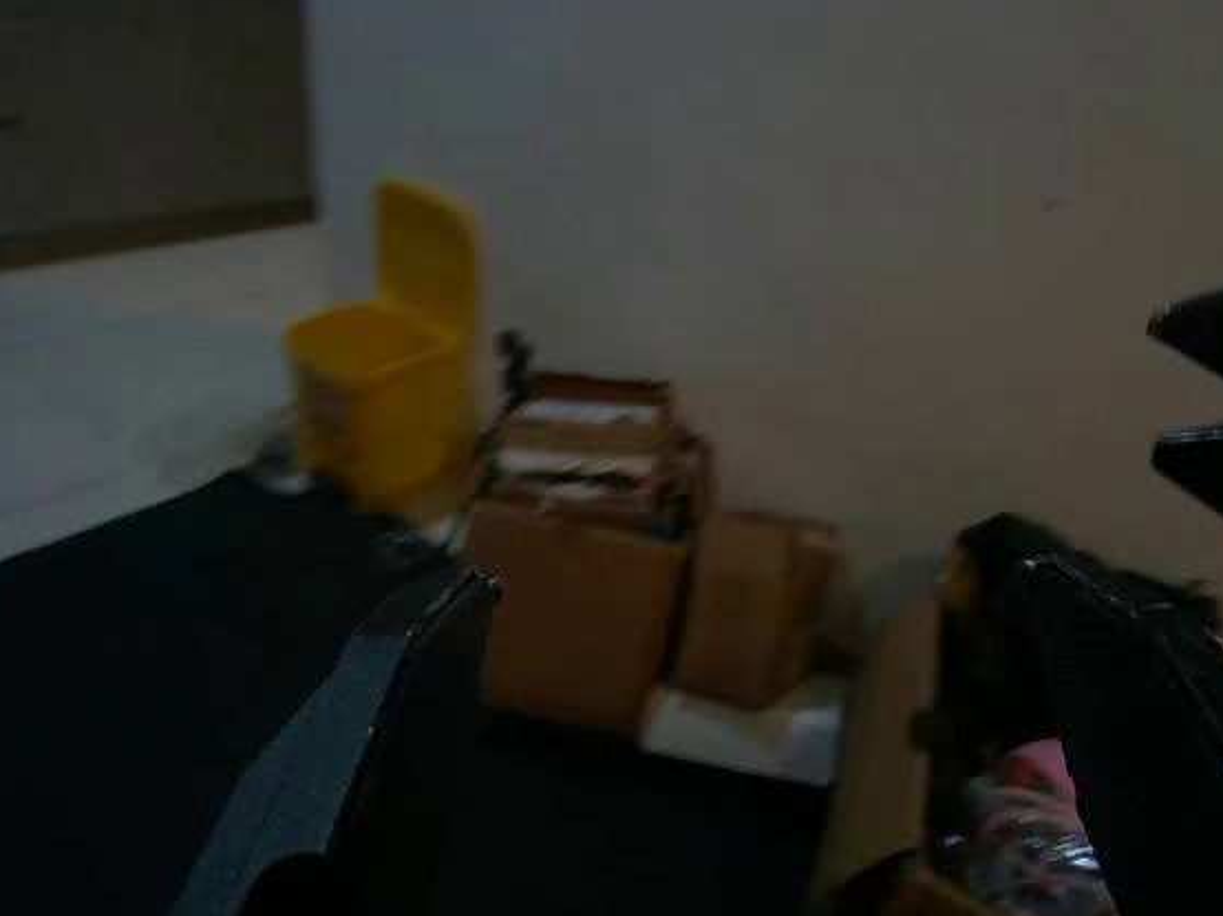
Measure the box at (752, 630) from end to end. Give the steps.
Real span ≈ 21.0 cm
Opposite edges: (739, 704), (772, 517)
Span in the image = √((772 − 739)² + (704 − 517)²) = 190 px
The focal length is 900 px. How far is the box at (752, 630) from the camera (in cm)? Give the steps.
Depth = focal length × real span / span in the image = 900 × 21.0 / 190 = 99.5 cm
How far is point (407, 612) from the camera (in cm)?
8.8
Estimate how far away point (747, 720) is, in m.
1.002
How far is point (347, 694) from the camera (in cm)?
7.8
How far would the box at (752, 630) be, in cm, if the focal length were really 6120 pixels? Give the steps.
Depth = focal length × real span / span in the image = 6120 × 21.0 / 190 = 676.4 cm
